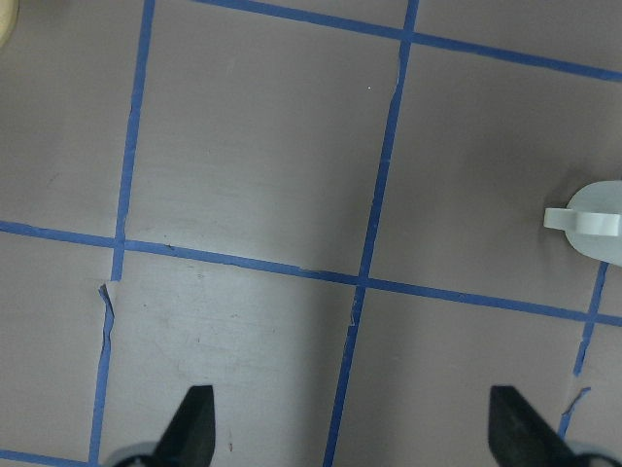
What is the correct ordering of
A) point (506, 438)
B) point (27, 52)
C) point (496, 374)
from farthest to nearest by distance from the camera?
point (496, 374) > point (27, 52) > point (506, 438)

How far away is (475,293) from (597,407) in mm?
184

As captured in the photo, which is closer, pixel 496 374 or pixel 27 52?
pixel 27 52

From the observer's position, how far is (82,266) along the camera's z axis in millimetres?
440

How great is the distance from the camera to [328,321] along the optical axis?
17.89 inches

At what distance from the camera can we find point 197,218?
438mm

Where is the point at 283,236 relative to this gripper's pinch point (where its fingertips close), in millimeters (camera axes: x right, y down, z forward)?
(-42, -56, 283)

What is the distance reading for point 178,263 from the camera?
443 mm

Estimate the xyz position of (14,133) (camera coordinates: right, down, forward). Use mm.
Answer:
(-282, -96, 423)

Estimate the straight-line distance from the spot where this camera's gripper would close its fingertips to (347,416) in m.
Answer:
0.334

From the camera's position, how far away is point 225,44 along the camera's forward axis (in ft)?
1.379

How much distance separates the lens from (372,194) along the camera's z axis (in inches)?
17.37

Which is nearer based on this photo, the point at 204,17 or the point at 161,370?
the point at 204,17

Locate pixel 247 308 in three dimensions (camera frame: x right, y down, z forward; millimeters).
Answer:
(-66, 73, 450)

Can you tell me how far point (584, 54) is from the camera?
0.432 meters

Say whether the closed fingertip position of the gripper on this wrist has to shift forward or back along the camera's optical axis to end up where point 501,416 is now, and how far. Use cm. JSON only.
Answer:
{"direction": "back", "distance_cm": 2.4}

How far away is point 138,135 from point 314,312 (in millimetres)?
241

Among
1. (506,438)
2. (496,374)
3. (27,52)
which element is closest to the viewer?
(506,438)

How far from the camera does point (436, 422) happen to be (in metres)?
0.471

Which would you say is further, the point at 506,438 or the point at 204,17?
the point at 204,17

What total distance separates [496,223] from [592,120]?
0.136 m

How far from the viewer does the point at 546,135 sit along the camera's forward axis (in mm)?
440

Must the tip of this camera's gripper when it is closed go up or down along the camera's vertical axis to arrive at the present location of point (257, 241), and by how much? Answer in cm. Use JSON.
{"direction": "up", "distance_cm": 5.1}

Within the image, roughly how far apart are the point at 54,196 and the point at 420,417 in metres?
0.427

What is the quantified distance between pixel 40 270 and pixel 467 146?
43.4cm

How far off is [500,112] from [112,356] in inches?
17.78

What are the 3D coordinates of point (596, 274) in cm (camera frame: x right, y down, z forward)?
(28.8, 4.0, 45.8)
